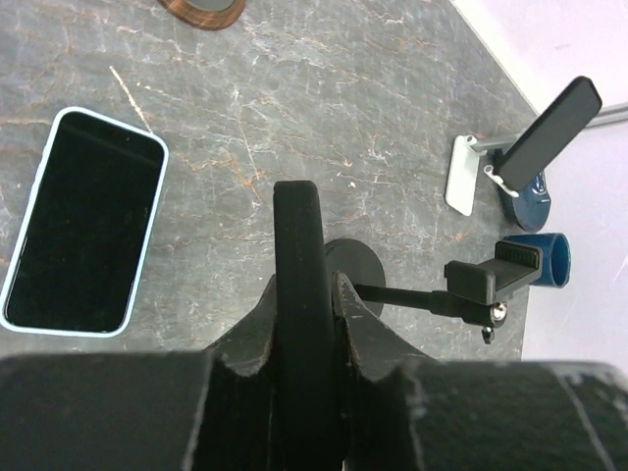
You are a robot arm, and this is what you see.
depth at the spot at pixel [461, 79] (inches) ... 23
the spot at pixel [76, 349] z-depth (inches) ... 10
the spot at pixel [608, 225] distance from lens (inches) ... 28
closest between the spot at pixel [331, 345] and the spot at pixel [429, 201] ... spot at pixel [331, 345]
depth at the spot at pixel [575, 224] (inches) ... 29
spatial distance the spot at pixel [575, 224] to the spot at pixel [172, 402] (inches) ... 35
Euclidean the spot at pixel [608, 225]–the spot at pixel [429, 201] (inches) ... 17
